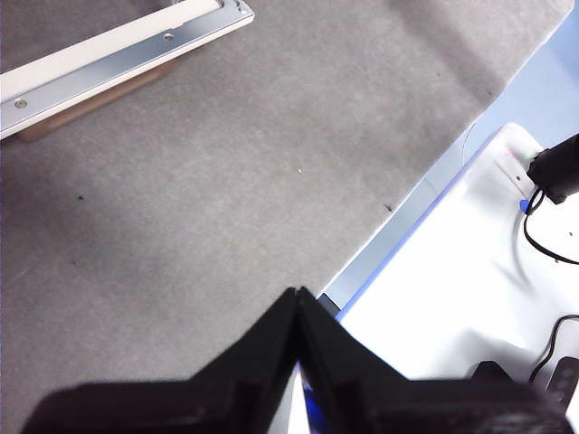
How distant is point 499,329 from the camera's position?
1.380ft

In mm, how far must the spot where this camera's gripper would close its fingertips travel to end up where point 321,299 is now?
247

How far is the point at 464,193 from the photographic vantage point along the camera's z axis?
0.459 m

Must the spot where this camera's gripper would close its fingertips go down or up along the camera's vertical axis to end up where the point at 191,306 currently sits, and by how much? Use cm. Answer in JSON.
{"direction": "down", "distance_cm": 3.9}

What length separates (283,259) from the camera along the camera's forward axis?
0.353 m

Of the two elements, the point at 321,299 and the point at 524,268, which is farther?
the point at 524,268

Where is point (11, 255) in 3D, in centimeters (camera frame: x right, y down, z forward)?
(-19.4, 2.6, 28.1)

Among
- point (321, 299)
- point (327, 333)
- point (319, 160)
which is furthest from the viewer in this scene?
point (319, 160)

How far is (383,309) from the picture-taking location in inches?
14.80

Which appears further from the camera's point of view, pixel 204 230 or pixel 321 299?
pixel 321 299

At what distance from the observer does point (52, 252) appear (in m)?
0.291

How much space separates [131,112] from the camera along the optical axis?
346mm

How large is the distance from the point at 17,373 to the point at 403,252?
32.2cm

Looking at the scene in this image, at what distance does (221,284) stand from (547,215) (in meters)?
0.404

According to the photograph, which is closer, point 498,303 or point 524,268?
point 498,303

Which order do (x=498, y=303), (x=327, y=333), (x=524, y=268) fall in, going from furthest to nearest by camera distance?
(x=524, y=268) → (x=498, y=303) → (x=327, y=333)

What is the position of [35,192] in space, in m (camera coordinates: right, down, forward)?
(-0.189, -0.018, 0.299)

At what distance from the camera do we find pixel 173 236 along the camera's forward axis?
0.325 m

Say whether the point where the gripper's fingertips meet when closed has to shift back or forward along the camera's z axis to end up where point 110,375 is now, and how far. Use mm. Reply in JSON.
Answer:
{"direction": "forward", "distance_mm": 157}

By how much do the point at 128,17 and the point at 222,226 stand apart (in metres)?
0.211

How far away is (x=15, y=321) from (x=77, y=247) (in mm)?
60

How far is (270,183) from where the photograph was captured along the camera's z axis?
37.2 centimetres

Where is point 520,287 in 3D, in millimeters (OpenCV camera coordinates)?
(243, 77, 448)

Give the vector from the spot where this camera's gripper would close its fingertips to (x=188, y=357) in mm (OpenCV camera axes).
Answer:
(-80, 73, 179)

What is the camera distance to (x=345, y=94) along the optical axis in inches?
17.31

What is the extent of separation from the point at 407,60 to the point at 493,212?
0.673 ft

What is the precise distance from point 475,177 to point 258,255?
0.280m
